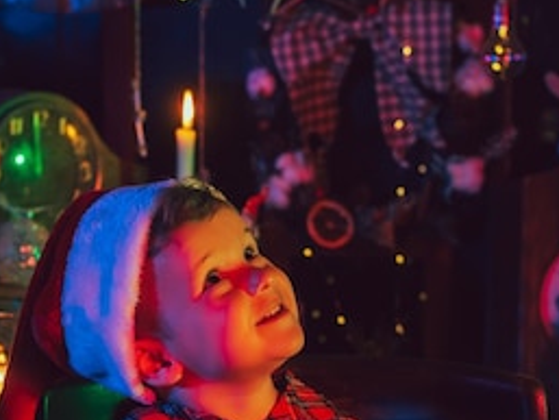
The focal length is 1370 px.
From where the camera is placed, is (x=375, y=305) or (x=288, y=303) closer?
(x=288, y=303)

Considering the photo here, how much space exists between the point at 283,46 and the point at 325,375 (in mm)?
2881

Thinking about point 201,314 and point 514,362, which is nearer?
point 201,314

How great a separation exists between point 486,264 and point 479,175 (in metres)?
0.35

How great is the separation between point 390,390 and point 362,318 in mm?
2817

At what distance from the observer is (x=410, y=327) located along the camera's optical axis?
544cm

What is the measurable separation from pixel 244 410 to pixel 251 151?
329 centimetres

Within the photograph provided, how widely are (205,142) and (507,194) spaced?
4.71ft

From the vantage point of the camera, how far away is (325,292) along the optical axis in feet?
17.9

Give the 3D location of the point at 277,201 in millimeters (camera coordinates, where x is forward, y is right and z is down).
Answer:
(5317, -8, -33)

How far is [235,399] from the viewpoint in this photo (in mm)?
2270

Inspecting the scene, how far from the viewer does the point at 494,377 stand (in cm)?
258

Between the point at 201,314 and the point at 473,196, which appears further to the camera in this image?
the point at 473,196

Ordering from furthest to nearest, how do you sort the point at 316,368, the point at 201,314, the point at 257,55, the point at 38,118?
the point at 257,55
the point at 38,118
the point at 316,368
the point at 201,314

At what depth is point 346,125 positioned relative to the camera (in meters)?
5.57

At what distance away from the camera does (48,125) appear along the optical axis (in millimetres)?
4685

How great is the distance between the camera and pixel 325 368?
2678 millimetres

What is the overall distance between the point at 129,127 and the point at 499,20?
1.57 m

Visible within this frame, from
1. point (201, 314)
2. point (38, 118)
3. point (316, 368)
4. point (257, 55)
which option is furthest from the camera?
point (257, 55)

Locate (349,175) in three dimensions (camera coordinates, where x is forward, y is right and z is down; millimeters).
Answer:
(5559, 282, -140)

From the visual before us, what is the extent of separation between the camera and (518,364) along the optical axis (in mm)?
4802

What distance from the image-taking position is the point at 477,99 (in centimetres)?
528

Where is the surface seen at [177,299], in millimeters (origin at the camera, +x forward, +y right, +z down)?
(2235, -168, 146)
